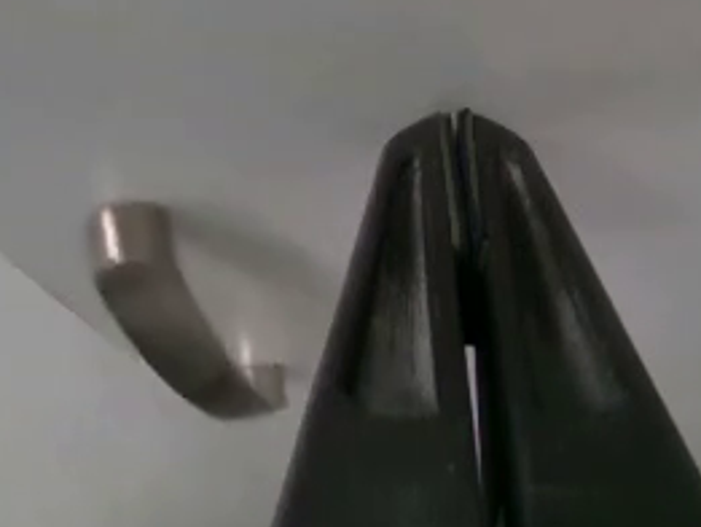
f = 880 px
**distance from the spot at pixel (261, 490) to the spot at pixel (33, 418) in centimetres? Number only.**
23.8

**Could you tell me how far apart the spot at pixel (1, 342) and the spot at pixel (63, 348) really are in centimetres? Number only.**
6.6

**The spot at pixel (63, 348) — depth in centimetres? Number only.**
90.8

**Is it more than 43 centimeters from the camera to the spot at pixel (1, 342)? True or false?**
true

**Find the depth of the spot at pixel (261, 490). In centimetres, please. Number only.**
83.5

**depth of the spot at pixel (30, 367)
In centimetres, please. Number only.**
90.5

